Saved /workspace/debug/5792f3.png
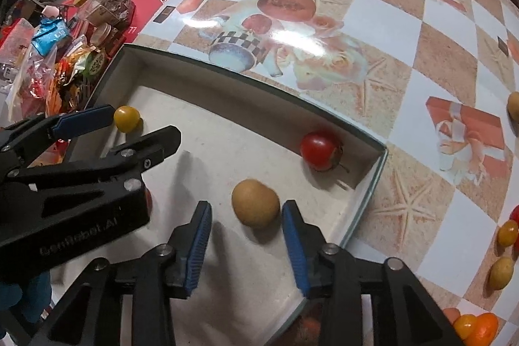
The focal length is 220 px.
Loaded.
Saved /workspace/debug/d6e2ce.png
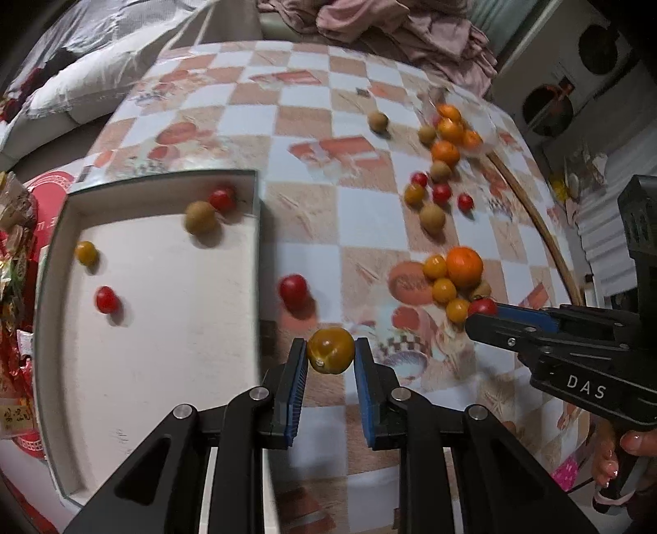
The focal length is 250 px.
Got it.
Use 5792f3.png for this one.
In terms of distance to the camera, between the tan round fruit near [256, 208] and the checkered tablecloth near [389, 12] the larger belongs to the checkered tablecloth.
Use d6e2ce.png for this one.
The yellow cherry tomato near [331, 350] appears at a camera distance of 11.0 cm.
